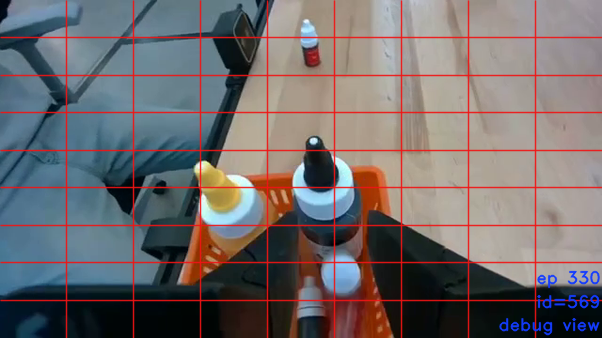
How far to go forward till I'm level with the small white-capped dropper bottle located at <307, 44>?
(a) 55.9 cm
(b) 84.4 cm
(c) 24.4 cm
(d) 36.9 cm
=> c
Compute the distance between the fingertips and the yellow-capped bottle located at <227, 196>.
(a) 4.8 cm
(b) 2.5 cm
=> a
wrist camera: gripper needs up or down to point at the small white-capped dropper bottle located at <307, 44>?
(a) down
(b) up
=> b
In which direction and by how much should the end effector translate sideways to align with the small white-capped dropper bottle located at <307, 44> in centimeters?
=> left by 0.5 cm
